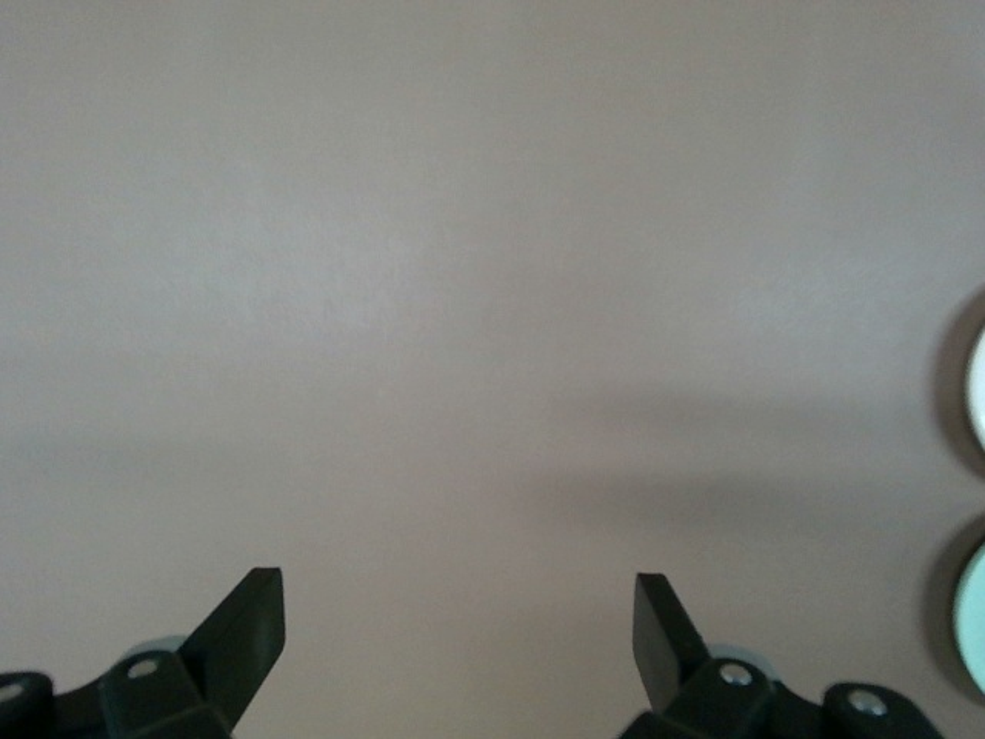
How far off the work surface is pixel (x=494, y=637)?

0.0 centimeters.

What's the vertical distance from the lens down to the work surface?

50.9 centimeters.

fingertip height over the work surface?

35.1 centimeters.

